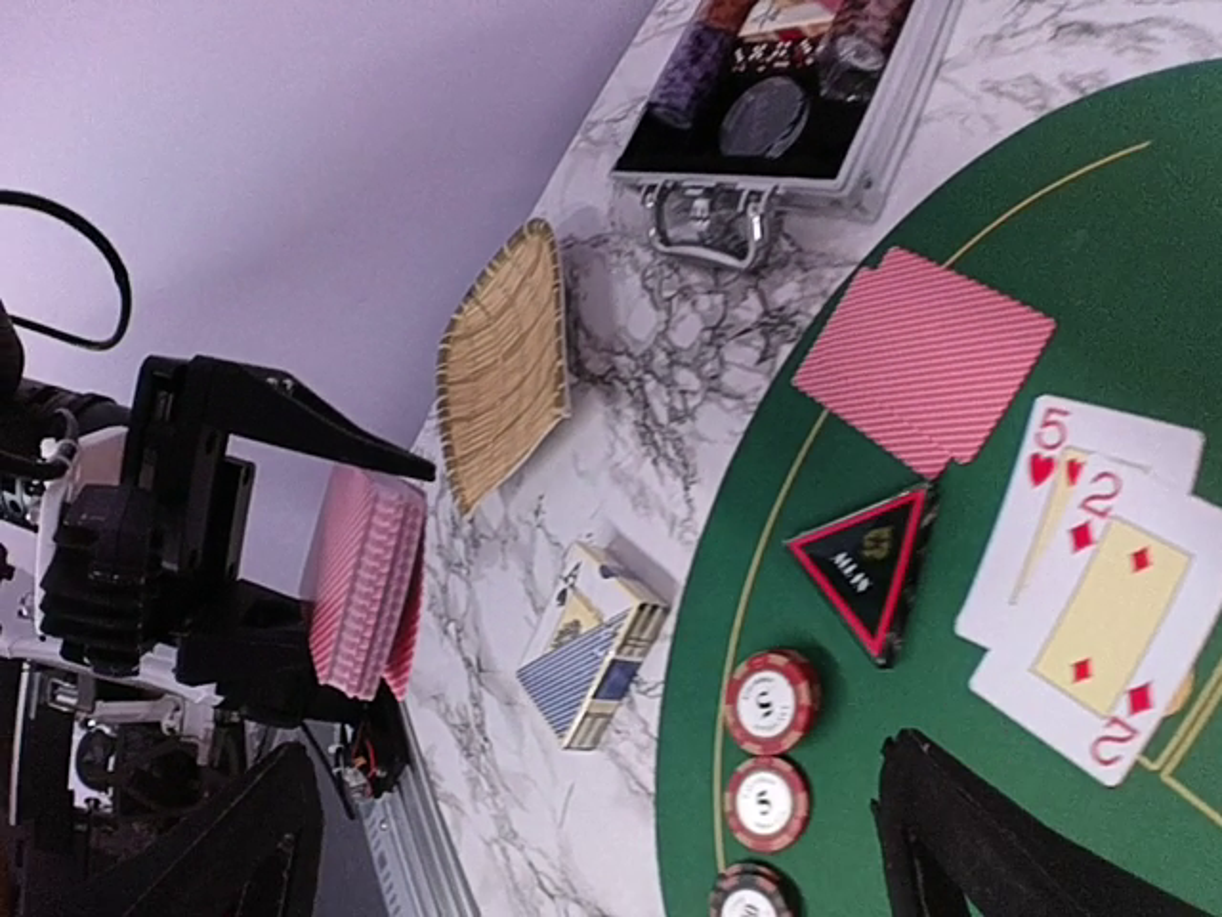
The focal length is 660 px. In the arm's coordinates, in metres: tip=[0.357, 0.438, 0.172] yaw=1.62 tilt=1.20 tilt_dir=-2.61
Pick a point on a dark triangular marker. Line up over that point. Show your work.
Dark triangular marker: at (863, 558)
Where the gripper would land: (955, 754)
Offset right in the picture ~ -0.018 m
Offset up in the picture ~ 0.075 m
Picture right, in the arm's axes = (cos(yaw), sin(yaw)) = (cos(1.62), sin(1.62)) = (-0.049, 0.999)
Picture up, in the arm's axes = (-sin(yaw), cos(yaw)) = (-0.999, -0.049)
Move = offset right * picture right + offset up * picture up = -0.018 * (-0.049, 0.999) + 0.075 * (-0.999, -0.049) = (-0.074, -0.022) m
New position = tip + move = (0.357, 0.438) + (-0.074, -0.022) = (0.283, 0.416) m
Distance to move = sqrt((-0.074)**2 + (-0.022)**2) = 0.077 m
Already lined up (within 0.02 m)? 0.077 >= 0.02, so no
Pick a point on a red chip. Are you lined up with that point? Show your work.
Red chip: at (774, 696)
Where the gripper would land: (955, 754)
Offset right in the picture ~ -0.063 m
Offset up in the picture ~ 0.032 m
Picture right, in the arm's axes = (cos(yaw), sin(yaw)) = (cos(1.62), sin(1.62)) = (-0.049, 0.999)
Picture up, in the arm's axes = (-sin(yaw), cos(yaw)) = (-0.999, -0.049)
Move = offset right * picture right + offset up * picture up = -0.063 * (-0.049, 0.999) + 0.032 * (-0.999, -0.049) = (-0.029, -0.065) m
New position = tip + move = (0.357, 0.438) + (-0.029, -0.065) = (0.328, 0.373) m
Distance to move = sqrt((-0.029)**2 + (-0.065)**2) = 0.071 m
Lined up (within 0.02 m)? 0.071 >= 0.02, so no
